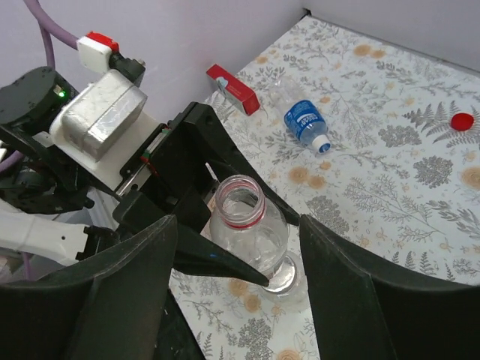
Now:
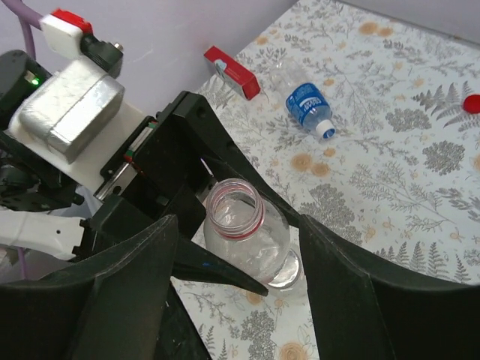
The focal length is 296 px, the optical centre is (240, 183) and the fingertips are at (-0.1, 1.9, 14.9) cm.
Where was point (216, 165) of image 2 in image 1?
[221, 168]
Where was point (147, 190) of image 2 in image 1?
[158, 191]
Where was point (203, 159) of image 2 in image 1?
[209, 163]
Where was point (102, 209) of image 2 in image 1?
[122, 203]
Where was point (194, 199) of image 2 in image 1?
[199, 201]
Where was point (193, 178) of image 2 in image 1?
[198, 181]
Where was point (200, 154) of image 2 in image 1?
[206, 158]
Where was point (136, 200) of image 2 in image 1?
[151, 197]
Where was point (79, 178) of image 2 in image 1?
[103, 176]
